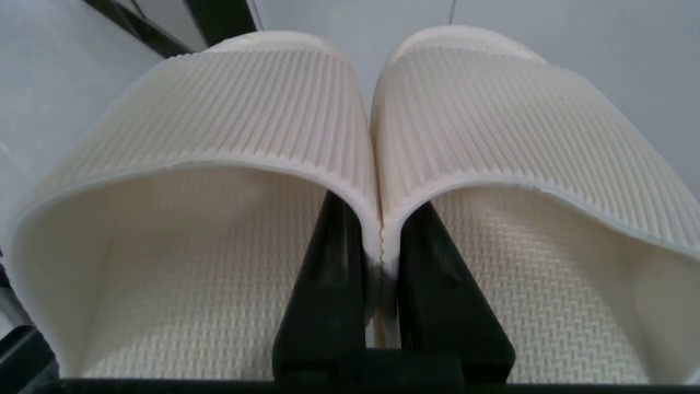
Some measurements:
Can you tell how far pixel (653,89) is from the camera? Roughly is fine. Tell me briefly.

Close to 14 inches.

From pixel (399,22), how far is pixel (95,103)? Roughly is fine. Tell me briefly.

Roughly 35 inches in a straight line.

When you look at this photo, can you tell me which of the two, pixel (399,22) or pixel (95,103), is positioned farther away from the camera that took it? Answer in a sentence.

The farther one is pixel (95,103).

